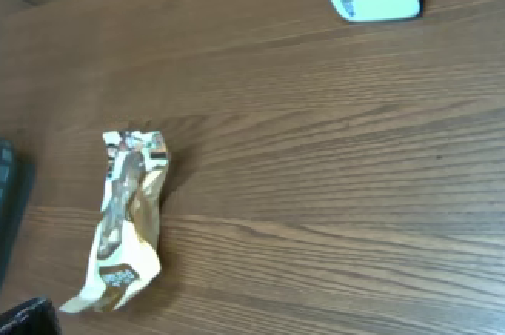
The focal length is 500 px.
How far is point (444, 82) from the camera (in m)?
0.454
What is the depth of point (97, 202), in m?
0.643
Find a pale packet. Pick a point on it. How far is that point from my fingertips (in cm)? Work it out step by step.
Where the fingertips would meet: at (294, 326), depth ≈ 9.5 cm
Pale packet: at (123, 262), depth ≈ 52.4 cm
Forward = object depth - fingertip depth = 52.4 - 9.5 = 42.9 cm
Right of the fingertips ≈ -18.0 cm
Down from the fingertips ≈ 9.0 cm
Distance = √(forward² + right² + down²) = √(42.9² + (-18.0)² + 9.0²) = 47.4 cm
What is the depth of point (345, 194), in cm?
46.5
